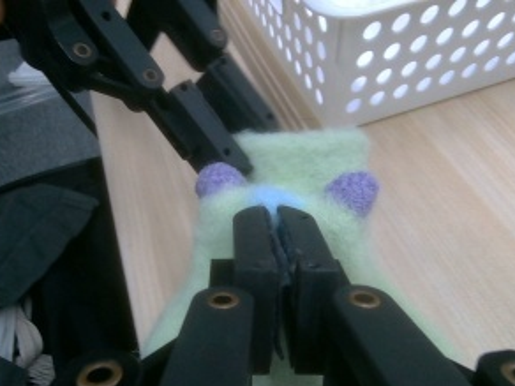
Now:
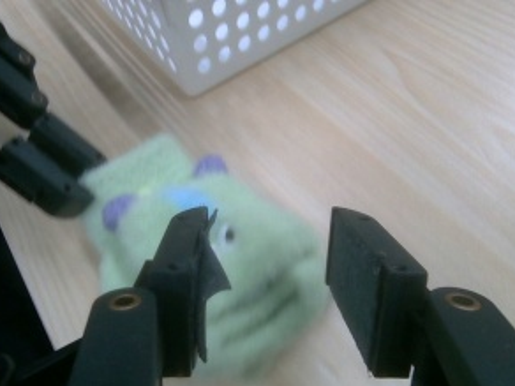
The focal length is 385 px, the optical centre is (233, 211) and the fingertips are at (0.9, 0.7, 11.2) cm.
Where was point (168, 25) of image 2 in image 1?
[335, 59]
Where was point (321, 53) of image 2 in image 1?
[478, 117]
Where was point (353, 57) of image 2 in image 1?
out of view
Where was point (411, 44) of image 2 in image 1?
out of view
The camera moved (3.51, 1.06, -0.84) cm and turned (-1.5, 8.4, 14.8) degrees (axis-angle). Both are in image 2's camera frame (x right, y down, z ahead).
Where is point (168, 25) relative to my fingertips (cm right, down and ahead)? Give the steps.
Match in image 1: (335, 59)
Lens distortion: small
Corrected for the turn = (335, 59) rotated by (1.5, -8.4, -14.8) degrees = (235, 37)
Parallax in x = 235 - 168 = 67 px
Pixels from centre = 235 - 233 = 2 px
Depth = (focal length · move right - pixels from centre · move ahead) / parallax = (385 · 3.51 - 2 · (-0.84)) / 67 = (1351.35 - (-1.68)) / 67 = 1353.03 / 67 = 20.2 cm
Right of the camera = (x - centre x) · depth / focal length = (168 - 233) · 20.2 / 385 = -3.4 cm
Down from the camera = (y - centre y) · depth / focal length = (25 - 211) · 20.2 / 385 = -9.8 cm
From the fingertips = (right, down, depth) - fingertips = (-3.4, -9.8, 20.2) - (0.9, 0.7, 11.2) = (-4.3, -10.5, 9.0) cm
Between the fingers? no
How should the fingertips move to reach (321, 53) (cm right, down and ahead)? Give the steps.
Match in image 1: (478, 117)
Lens distortion: small
Corrected for the turn = (478, 117) rotated by (1.5, -8.4, -14.8) degrees = (377, 65)
Parallax in x = 377 - 321 = 56 px
Pixels from centre = 377 - 233 = 144 px
Depth = (focal length · move right - pixels from centre · move ahead) / parallax = (385 · 3.51 - 144 · (-0.84)) / 56 = (1351.35 - (-120.96)) / 56 = 1472.31 / 56 = 26.3 cm
Right of the camera = (x - centre x) · depth / focal length = (321 - 233) · 26.3 / 385 = 6.0 cm
Down from the camera = (y - centre y) · depth / focal length = (53 - 211) · 26.3 / 385 = -10.8 cm
From the fingertips = (right, down, depth) - fingertips = (6.0, -10.8, 26.3) - (0.9, 0.7, 11.2) = (5.1, -11.5, 15.1) cm
Between the fingers? no
